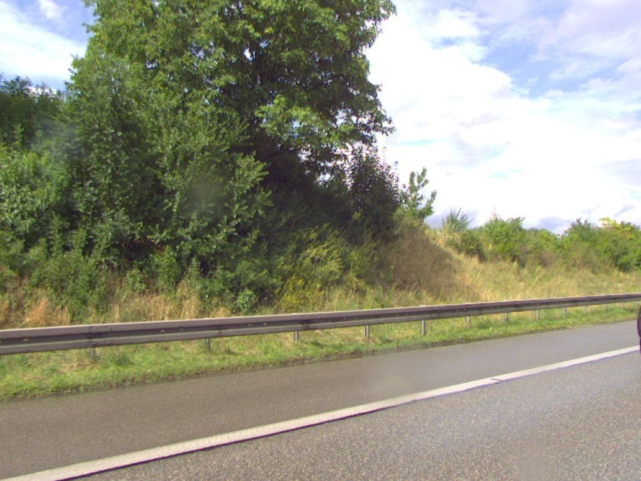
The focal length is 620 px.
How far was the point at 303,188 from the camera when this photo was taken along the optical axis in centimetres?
2103

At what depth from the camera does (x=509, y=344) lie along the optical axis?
13.0 meters

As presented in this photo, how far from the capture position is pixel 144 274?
13.4m

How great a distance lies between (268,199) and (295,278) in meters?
2.44

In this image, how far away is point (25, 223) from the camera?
11.6 m

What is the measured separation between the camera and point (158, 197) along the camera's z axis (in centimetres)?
1422

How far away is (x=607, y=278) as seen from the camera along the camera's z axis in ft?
135

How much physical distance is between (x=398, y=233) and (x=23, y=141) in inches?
522

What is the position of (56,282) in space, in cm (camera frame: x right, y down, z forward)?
(-506, 76, 1144)

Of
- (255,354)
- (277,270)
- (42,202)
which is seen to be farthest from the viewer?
(277,270)

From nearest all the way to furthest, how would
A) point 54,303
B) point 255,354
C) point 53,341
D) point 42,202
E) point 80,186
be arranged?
point 53,341, point 255,354, point 54,303, point 42,202, point 80,186

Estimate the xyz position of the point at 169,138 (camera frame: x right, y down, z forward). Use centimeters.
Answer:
(-332, -214, 1337)

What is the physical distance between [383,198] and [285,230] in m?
6.37

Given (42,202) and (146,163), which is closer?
(42,202)

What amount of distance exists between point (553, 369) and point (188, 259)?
8.22m

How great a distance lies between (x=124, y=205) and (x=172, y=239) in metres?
1.40

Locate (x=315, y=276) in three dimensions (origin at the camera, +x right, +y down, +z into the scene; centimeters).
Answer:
(-15, 94, 1672)

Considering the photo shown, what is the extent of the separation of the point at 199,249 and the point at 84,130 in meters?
3.56

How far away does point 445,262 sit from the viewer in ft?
83.3

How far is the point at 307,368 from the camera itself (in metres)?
9.57

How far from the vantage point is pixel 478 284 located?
24.6 m

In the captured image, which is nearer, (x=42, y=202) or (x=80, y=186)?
(x=42, y=202)

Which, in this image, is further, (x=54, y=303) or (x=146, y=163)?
(x=146, y=163)
